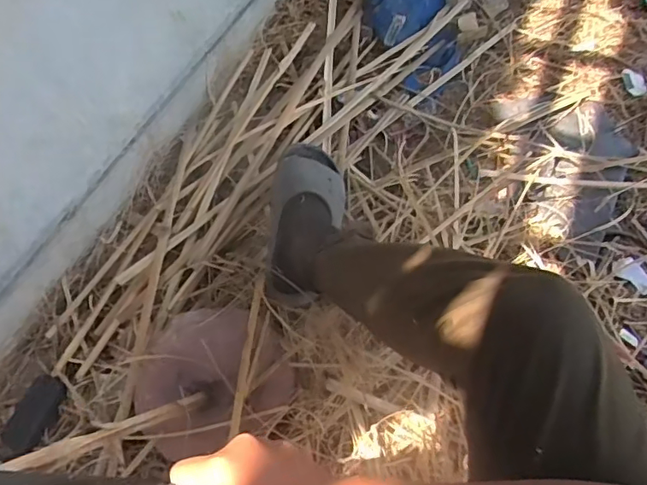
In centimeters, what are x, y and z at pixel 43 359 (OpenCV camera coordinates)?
(-43.8, 18.2, 89.7)

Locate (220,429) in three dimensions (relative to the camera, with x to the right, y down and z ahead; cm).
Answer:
(-12.4, 22.4, 68.6)

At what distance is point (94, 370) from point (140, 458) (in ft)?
0.628

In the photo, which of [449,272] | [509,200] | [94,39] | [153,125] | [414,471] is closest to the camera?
[449,272]

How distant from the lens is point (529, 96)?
3.451ft

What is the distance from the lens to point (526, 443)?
43.6 centimetres

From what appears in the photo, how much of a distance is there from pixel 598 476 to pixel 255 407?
437mm

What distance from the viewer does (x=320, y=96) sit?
109.9 centimetres

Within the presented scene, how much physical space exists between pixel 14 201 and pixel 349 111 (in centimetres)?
59.2

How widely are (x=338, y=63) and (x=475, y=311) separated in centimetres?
78.6

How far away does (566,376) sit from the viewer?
1.491ft

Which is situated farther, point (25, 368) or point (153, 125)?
point (153, 125)

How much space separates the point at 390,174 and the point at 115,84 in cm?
47.9

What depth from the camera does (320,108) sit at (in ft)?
3.574

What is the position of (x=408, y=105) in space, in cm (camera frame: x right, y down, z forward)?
(16.8, -26.9, 108.5)

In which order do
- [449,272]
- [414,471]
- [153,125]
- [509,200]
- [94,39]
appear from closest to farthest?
[449,272], [414,471], [94,39], [509,200], [153,125]

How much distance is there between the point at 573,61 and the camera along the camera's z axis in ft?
3.553

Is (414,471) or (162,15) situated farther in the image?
(162,15)

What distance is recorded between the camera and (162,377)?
0.774m

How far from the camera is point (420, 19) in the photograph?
1190mm

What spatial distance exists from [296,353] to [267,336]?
0.146ft

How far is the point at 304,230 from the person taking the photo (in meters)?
0.826

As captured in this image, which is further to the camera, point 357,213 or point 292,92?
point 292,92
